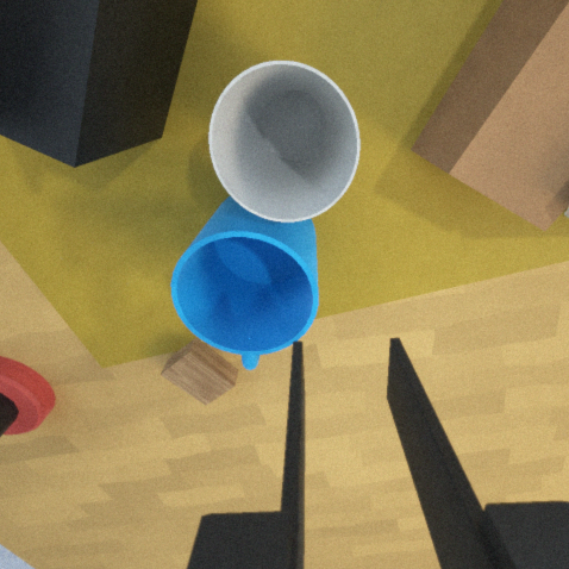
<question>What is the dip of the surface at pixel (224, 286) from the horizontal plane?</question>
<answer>about 90°</answer>
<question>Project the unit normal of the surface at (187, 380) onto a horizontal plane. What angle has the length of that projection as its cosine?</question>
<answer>about 90°</answer>
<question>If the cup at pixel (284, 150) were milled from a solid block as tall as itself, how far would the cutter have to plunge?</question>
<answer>about 91 millimeters</answer>
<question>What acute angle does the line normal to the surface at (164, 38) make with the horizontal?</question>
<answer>about 0°</answer>
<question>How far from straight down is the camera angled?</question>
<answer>about 30°</answer>
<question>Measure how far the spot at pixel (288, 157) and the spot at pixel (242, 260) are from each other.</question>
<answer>about 84 millimeters</answer>
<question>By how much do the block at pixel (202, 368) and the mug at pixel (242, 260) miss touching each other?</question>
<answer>about 59 millimeters</answer>
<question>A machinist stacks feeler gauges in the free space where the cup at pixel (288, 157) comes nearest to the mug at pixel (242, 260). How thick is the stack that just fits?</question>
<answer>about 12 millimeters</answer>
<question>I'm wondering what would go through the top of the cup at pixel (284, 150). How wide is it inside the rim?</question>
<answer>about 58 millimeters</answer>
